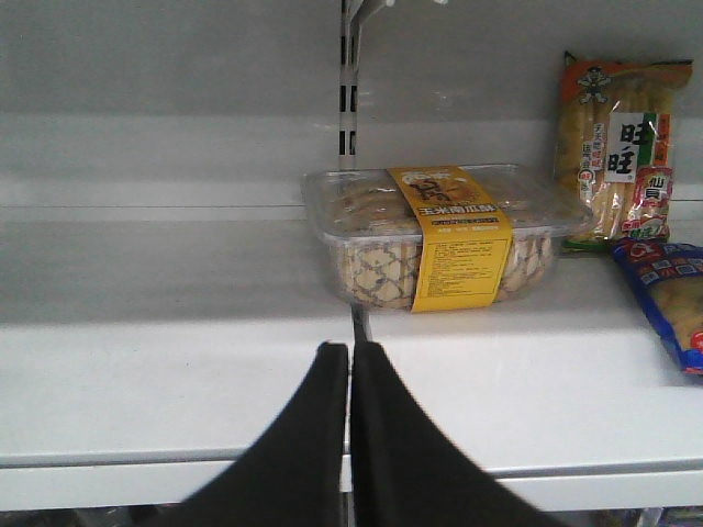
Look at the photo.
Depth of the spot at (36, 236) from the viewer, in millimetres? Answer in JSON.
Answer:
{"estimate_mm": 607}
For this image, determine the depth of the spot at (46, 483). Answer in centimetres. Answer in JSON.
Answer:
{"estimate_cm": 33.6}
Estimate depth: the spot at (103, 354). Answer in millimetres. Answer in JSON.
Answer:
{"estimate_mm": 426}
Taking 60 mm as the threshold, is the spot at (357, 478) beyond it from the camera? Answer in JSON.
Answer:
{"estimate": true}
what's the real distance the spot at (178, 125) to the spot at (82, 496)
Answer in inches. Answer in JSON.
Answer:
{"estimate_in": 15.1}
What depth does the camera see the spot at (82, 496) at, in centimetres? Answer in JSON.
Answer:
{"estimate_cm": 33.9}
